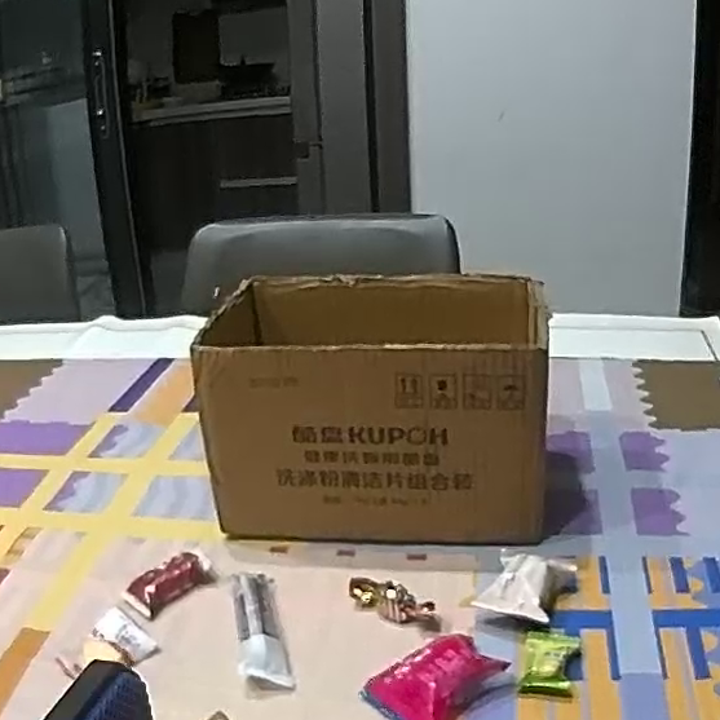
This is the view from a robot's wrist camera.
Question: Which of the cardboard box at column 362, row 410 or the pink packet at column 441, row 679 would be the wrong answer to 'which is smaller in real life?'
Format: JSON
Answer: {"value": "the cardboard box"}

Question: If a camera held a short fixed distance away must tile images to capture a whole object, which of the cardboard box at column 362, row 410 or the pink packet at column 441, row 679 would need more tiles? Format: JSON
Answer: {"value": "the cardboard box"}

